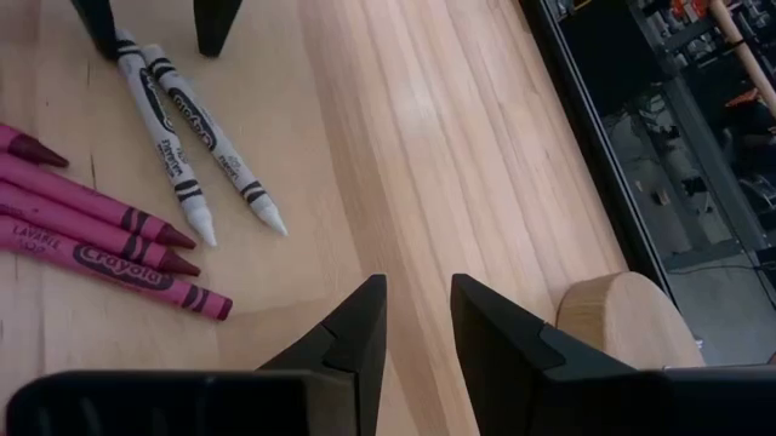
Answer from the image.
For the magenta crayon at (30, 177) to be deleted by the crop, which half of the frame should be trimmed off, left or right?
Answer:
left
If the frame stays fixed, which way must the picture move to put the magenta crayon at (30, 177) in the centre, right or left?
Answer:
right
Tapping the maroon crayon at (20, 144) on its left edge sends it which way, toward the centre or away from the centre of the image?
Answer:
toward the centre
